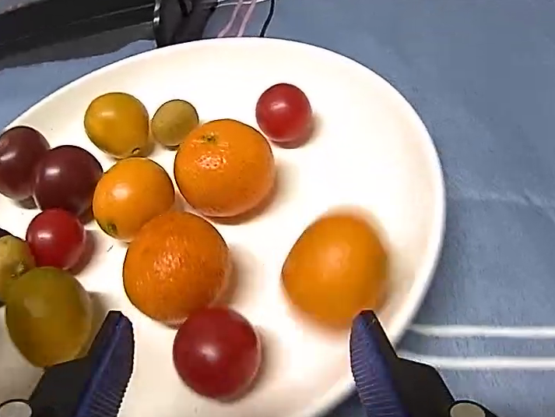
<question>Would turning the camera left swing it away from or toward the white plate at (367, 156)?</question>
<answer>Away from.</answer>
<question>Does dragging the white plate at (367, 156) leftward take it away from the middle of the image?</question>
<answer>No.</answer>
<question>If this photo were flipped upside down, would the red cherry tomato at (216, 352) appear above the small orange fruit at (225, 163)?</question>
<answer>Yes.</answer>
